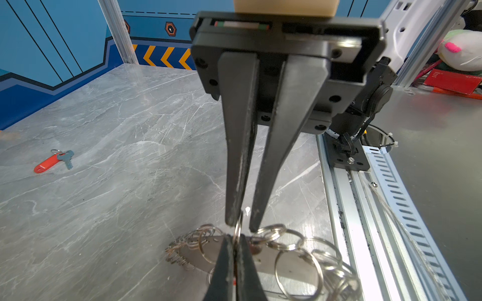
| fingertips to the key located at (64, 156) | 0.410 meters. |
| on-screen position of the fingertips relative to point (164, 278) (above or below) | Above. |
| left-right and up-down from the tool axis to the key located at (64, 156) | 0.330 meters left and 0.075 meters down. |
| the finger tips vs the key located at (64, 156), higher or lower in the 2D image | Lower. |
